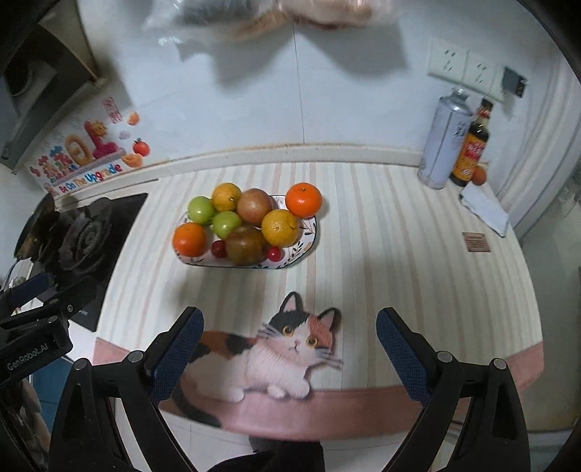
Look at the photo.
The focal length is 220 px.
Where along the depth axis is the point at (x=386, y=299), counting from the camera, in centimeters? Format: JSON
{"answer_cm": 32.8}

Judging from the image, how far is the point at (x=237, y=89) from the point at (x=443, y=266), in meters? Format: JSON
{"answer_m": 0.532}

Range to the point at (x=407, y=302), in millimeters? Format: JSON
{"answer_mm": 321}

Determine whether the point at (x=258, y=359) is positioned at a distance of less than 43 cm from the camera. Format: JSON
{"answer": true}

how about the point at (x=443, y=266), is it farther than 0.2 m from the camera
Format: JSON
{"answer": true}

